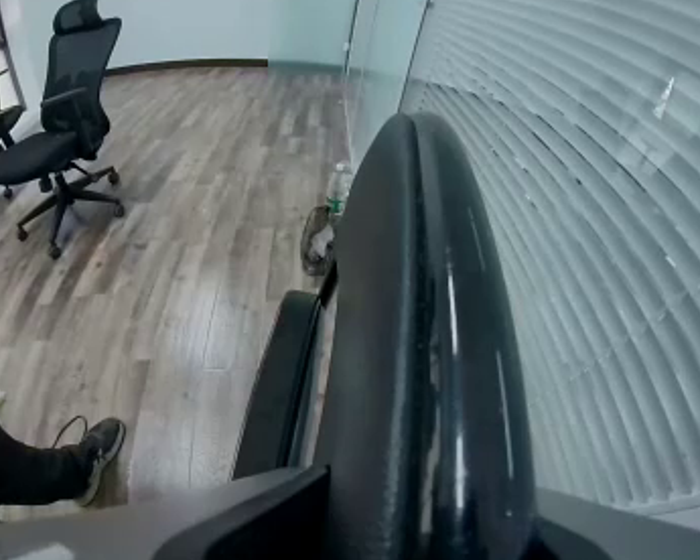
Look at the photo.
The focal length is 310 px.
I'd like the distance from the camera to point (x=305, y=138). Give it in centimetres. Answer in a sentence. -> In this image, the depth of point (x=305, y=138) is roughly 230.6 cm.
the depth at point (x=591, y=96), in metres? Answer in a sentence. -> Point (x=591, y=96) has a depth from the camera of 0.255 m.
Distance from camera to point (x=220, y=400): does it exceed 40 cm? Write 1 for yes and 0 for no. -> 1
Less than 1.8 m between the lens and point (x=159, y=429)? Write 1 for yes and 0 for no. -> 1
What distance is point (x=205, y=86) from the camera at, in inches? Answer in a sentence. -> Seen from the camera, point (x=205, y=86) lies at a depth of 124.0 in.
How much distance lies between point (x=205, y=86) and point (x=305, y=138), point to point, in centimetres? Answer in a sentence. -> The distance separating point (x=205, y=86) and point (x=305, y=138) is roughly 191.0 cm.
